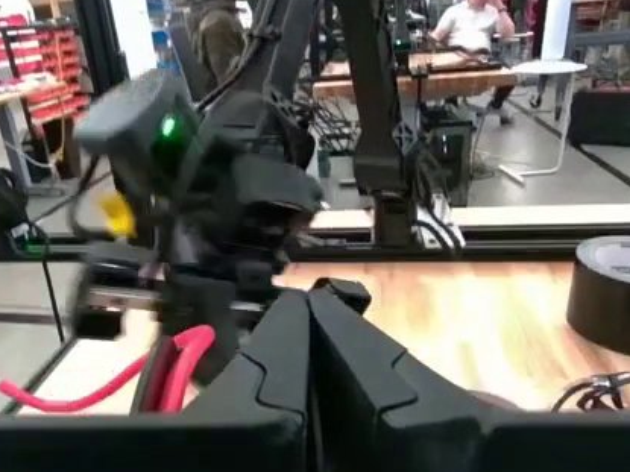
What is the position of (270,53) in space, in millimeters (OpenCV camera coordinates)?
(-36, -146, 387)

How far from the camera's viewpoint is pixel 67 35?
150.04 inches

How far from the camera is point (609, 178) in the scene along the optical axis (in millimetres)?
3066

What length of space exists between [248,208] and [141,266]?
0.067 metres

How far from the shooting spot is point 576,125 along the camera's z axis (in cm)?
363.2

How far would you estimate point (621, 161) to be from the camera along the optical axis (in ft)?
10.891

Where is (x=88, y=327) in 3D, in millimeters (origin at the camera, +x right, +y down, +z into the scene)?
(-118, 47, 243)

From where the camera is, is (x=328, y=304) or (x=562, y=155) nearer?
(x=328, y=304)

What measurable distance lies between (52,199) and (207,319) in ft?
11.978

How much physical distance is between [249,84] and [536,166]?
10.752ft

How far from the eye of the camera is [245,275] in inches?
11.14

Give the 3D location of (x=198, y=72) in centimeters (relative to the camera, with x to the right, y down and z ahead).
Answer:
(-62.8, -87.7, 254.6)

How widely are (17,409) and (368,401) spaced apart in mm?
487

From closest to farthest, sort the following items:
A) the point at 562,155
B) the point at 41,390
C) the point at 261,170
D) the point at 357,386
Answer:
the point at 357,386
the point at 261,170
the point at 41,390
the point at 562,155

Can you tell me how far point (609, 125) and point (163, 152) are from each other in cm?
392.4

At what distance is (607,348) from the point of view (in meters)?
0.487

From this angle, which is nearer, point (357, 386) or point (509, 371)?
point (357, 386)

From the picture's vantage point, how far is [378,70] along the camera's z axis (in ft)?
1.748

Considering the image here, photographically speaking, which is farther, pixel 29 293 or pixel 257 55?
pixel 29 293

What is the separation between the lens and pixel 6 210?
70.3 centimetres

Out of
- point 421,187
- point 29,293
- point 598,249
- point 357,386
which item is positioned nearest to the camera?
point 357,386

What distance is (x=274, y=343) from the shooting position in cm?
7.7

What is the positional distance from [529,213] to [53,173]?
3.731 m
